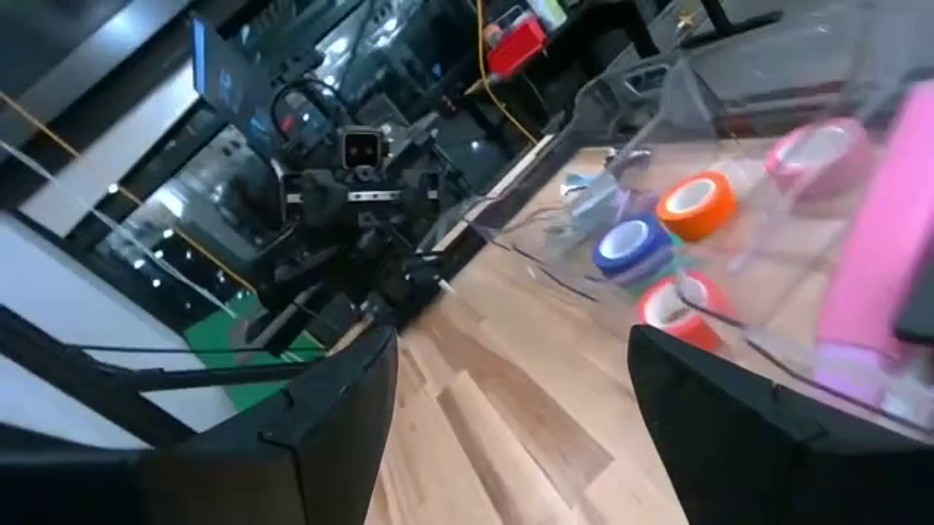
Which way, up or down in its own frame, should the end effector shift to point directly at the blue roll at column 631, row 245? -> down
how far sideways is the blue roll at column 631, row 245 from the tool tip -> right: 11.8cm
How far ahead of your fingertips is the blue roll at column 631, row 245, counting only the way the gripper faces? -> 27.3cm
